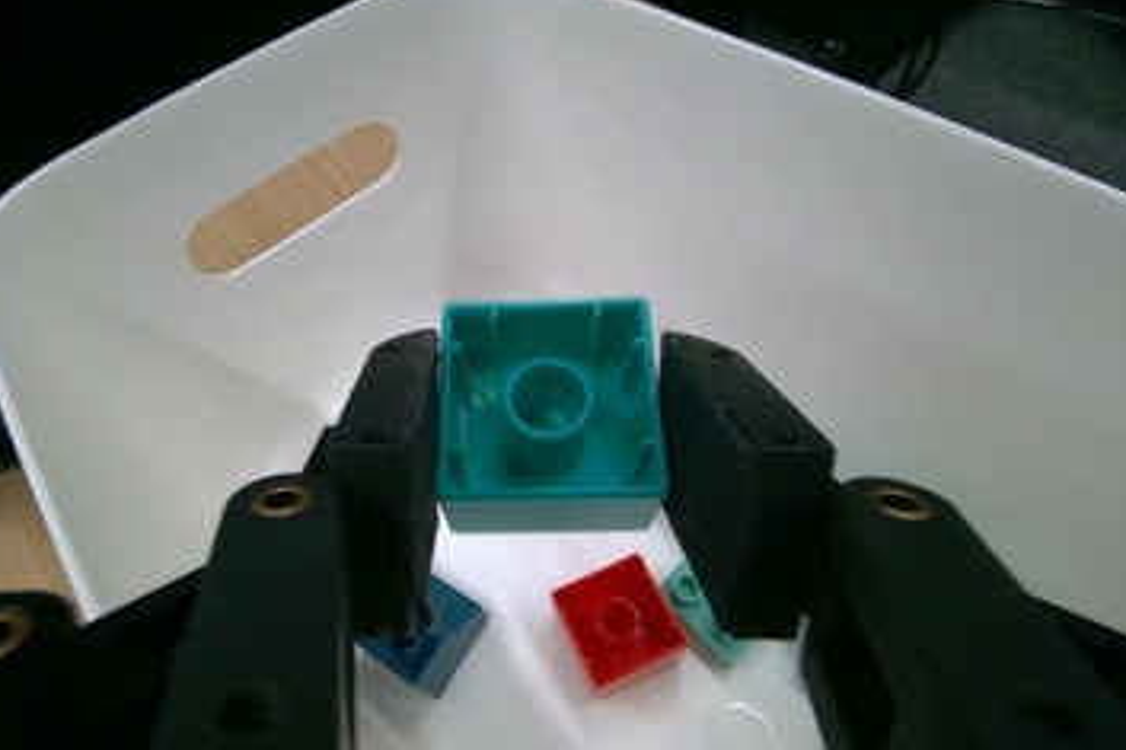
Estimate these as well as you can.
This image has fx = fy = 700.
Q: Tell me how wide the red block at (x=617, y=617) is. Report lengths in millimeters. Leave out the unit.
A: 32
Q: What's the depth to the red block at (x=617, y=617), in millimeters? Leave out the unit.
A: 216
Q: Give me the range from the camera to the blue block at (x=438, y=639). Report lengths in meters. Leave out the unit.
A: 0.216
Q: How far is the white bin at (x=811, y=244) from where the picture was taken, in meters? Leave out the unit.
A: 0.190
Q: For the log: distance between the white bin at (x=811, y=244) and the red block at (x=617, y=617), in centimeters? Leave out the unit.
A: 12.5
